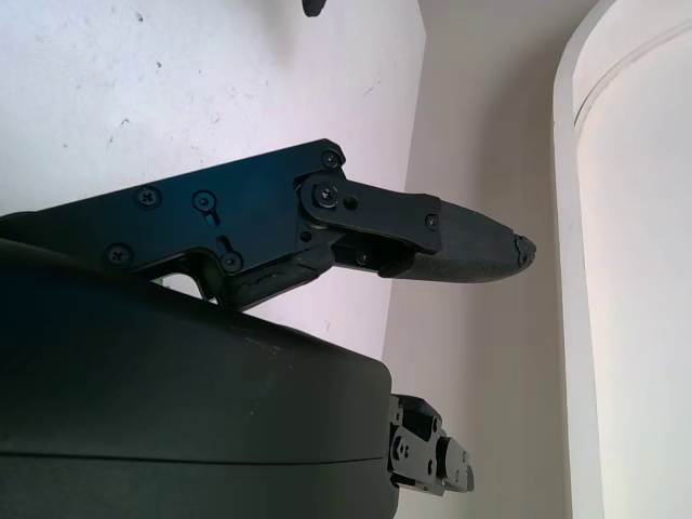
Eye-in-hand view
[request] How far is pixel <280, 22> away from pixel <603, 103> in m? No need to be exact.
[reply] 0.82
[request] How far does the camera sit from pixel <657, 393> in m? No need to be exact.
[reply] 0.65
[request] From the camera, how far is pixel <600, 482> in m? No need to be exact.
[reply] 0.49
